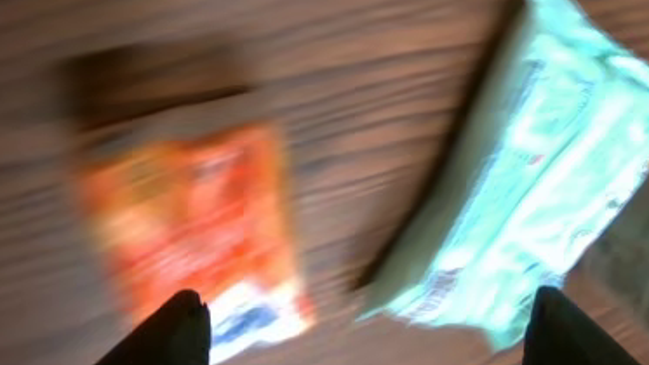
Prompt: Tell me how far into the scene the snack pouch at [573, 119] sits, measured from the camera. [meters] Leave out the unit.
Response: 0.17

